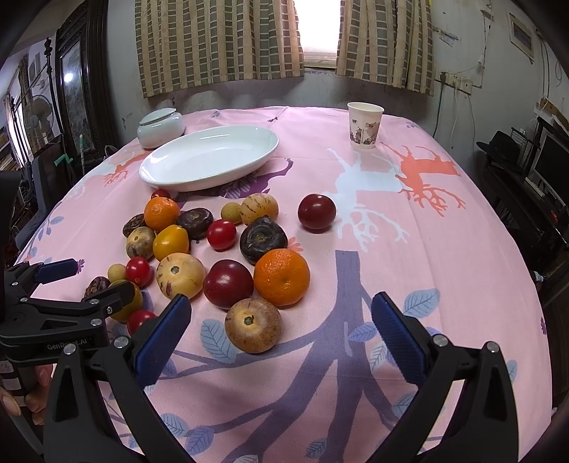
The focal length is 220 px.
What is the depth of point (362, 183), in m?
0.297
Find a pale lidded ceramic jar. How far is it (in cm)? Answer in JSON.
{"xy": [160, 126], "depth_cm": 44.2}
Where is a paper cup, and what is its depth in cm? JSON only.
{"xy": [364, 124], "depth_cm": 35.0}
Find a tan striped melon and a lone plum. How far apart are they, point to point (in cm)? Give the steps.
Tan striped melon: pixel (253, 324), depth ≈ 13.7 cm
Lone plum: pixel (316, 212), depth ≈ 22.1 cm
Gap across the image ≈ 9.8 cm
Depth gap = 22.1 - 13.7 = 8.4 cm
Distance = sqrt(gap across the image^2 + depth gap^2) = sqrt(9.8^2 + 8.4^2) = 12.9 cm
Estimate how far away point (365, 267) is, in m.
0.198
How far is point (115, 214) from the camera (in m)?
0.281
